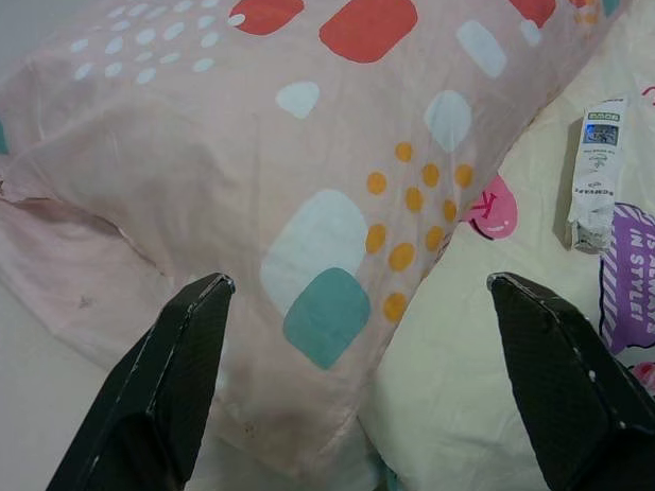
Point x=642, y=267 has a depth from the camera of 337 mm.
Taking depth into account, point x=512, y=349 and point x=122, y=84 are 283 mm apart.
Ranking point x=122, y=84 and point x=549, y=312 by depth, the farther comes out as point x=122, y=84.
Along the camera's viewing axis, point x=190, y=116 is 262 mm out.
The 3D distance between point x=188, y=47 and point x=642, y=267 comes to 366 mm.
